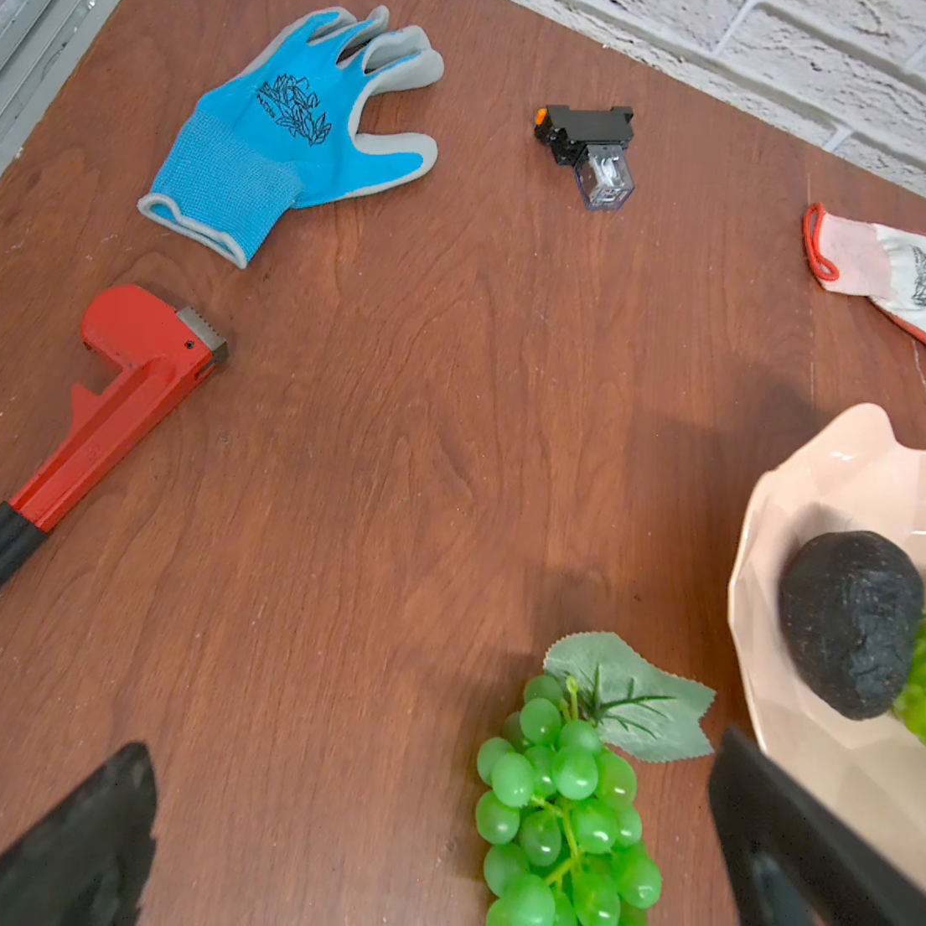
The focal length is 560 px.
1. Should you shift left or right to be lined up with the leaf seen at (648,707)?
right
2. For the fingers to point straight at the red pipe wrench seen at (157,344), how much horizontal and vertical travel is needed in centimeters?
13.8cm left, 0.0cm up
3. Fingertips to the dark bumpy avocado-like fruit seen at (849,585): how far in centimeters?
about 28.9cm
4. Along the approach axis, how far is the red pipe wrench seen at (157,344) ahead of the jaws in centimeters?
about 20.3cm
